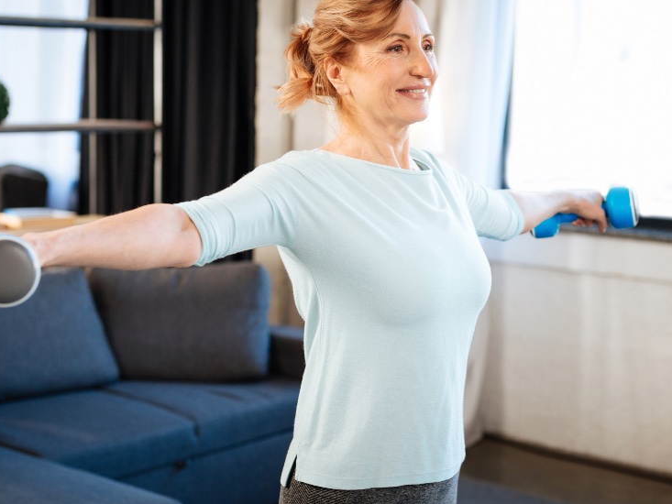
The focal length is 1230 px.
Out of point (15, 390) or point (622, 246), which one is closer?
point (15, 390)

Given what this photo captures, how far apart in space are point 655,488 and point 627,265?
0.78 metres

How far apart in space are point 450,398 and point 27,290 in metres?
0.60

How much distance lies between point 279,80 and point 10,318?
162 cm

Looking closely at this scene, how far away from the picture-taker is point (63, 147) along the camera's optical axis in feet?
17.5

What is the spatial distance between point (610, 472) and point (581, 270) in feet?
2.38

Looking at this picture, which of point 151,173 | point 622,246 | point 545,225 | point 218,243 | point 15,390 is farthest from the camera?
point 151,173

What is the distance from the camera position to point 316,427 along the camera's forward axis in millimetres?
1438

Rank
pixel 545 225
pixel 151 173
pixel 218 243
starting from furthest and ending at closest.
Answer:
pixel 151 173 → pixel 545 225 → pixel 218 243

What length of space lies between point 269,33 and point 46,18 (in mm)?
969

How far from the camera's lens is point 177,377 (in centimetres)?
396

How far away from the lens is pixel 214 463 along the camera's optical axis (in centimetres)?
361

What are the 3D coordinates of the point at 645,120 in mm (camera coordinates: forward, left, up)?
(4326, -1090, 463)

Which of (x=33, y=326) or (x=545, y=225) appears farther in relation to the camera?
(x=33, y=326)

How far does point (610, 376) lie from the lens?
4.44m

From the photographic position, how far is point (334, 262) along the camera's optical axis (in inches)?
54.2

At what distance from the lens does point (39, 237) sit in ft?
3.55

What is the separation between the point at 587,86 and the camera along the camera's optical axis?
4445 mm

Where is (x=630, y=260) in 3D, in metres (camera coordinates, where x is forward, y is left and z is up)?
(4.33, -1.03, -0.03)

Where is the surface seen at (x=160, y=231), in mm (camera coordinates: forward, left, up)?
(1185, 169, 20)

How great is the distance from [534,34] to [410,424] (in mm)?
3346

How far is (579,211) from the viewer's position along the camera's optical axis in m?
1.73

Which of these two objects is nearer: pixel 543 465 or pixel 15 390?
pixel 15 390
